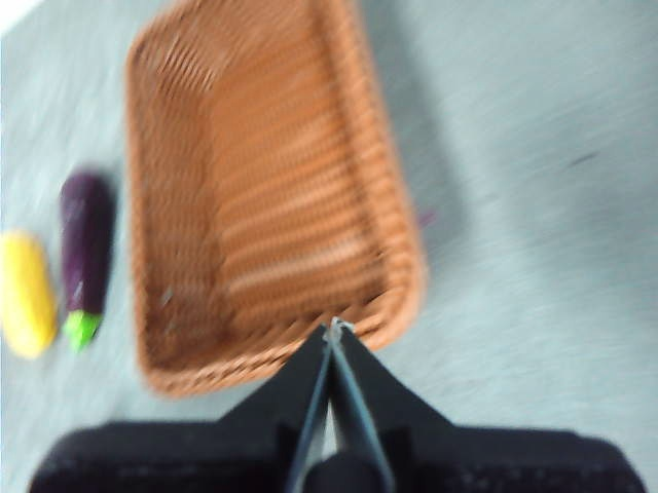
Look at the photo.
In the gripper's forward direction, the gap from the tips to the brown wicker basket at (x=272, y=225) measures 0.194 m.
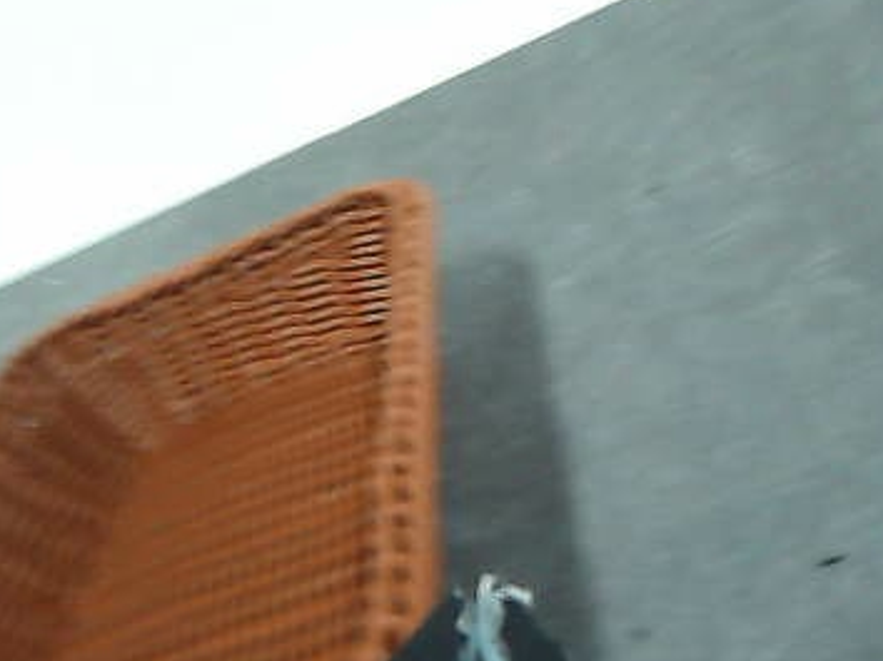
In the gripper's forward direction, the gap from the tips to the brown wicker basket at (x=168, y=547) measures 0.238 m.
